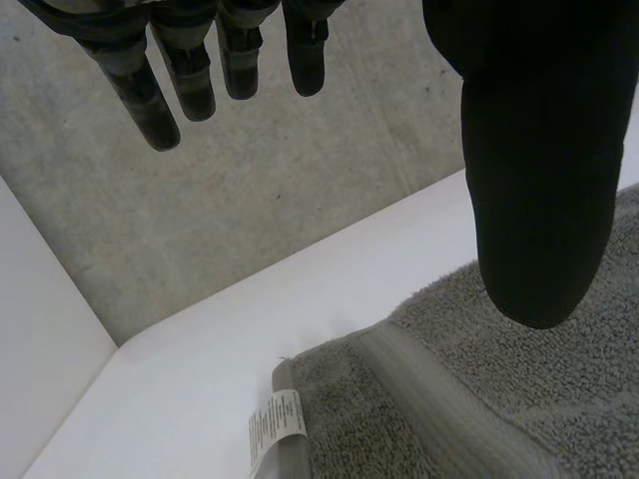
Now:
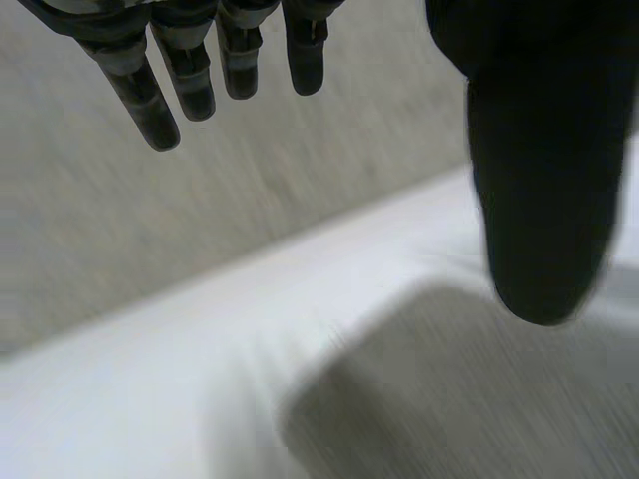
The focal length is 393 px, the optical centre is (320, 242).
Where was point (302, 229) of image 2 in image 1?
[431, 179]
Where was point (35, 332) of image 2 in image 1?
[194, 292]
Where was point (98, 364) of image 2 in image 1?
[258, 307]
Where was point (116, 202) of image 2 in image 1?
[254, 164]
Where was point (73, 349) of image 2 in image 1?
[231, 300]
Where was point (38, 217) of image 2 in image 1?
[191, 184]
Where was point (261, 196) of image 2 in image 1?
[387, 147]
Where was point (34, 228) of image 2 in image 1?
[188, 194]
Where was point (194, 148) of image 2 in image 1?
[321, 105]
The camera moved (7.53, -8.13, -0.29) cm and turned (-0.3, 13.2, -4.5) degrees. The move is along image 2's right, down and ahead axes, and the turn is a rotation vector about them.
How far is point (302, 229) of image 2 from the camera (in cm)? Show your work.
In image 1: (431, 179)
Lens distortion: small
With the camera's turn undone = (431, 179) rotated by (0.3, -13.2, 4.5) degrees = (342, 184)
Shift in y = 184 - 229 = -45 px
Pixels from centre = 184 - 242 = -58 px
Depth = (focal length * move down - pixels from centre * move ahead) / shift = (393 * (-8.13) - (-58) * (-0.29)) / (-45) = (-3195.09 - 16.82) / (-45) = -3211.91 / (-45) = 71.4 cm
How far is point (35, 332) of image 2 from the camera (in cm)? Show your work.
In image 1: (194, 292)
Lens distortion: small
With the camera's turn undone = (194, 292) rotated by (0.3, -13.2, 4.5) degrees = (80, 280)
Shift in y = 280 - 332 = -52 px
Pixels from centre = 280 - 242 = 38 px
Depth = (focal length * move down - pixels from centre * move ahead) / shift = (393 * (-8.13) - 38 * (-0.29)) / (-52) = (-3195.09 - (-11.02)) / (-52) = -3184.07 / (-52) = 61.2 cm
